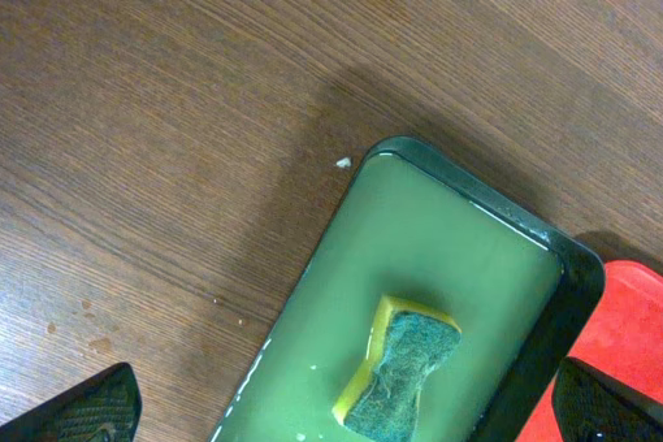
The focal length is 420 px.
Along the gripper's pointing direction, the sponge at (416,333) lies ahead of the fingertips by 151 mm.
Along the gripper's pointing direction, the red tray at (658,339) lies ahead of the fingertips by 200 mm.
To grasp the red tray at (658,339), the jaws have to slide right.
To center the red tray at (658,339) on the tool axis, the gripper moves 254 mm to the right and 156 mm down.
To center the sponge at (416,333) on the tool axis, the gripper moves 45 mm to the right and 109 mm down.
